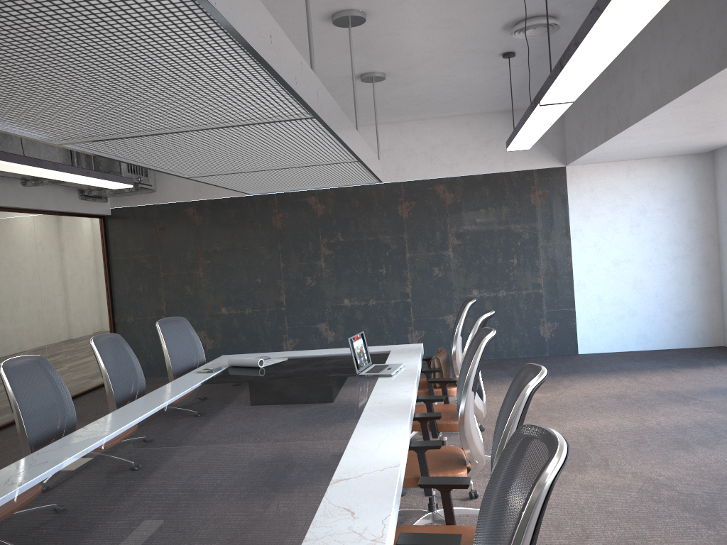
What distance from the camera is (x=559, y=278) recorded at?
851 centimetres

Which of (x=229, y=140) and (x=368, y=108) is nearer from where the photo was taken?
(x=229, y=140)

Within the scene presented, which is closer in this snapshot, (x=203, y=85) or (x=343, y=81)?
(x=203, y=85)

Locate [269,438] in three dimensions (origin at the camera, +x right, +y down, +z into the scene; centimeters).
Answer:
(-47, 83, 314)

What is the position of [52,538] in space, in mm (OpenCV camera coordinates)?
(-1060, 910, 2148)

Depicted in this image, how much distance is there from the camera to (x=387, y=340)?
8.84m

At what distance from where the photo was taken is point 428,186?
867 cm

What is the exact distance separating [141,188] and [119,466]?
6.05 metres

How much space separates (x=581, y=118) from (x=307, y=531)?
6.52 meters

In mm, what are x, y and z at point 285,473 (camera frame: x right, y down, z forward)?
(-325, 835, 2611)

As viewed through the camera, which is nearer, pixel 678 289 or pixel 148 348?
pixel 678 289

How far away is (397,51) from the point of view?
551 cm

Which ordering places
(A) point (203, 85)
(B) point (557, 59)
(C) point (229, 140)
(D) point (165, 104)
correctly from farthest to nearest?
(B) point (557, 59), (C) point (229, 140), (D) point (165, 104), (A) point (203, 85)

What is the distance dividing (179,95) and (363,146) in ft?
7.77

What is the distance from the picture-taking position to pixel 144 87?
2.35 meters

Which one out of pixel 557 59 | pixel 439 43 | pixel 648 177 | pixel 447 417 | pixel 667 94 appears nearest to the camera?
pixel 447 417

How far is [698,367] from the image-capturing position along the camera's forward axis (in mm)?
7201

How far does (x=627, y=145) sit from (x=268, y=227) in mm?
4793

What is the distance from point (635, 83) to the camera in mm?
5352

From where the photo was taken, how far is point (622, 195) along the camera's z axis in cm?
836

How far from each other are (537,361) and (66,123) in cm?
678

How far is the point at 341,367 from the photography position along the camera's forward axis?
16.1ft

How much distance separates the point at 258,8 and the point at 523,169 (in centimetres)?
696
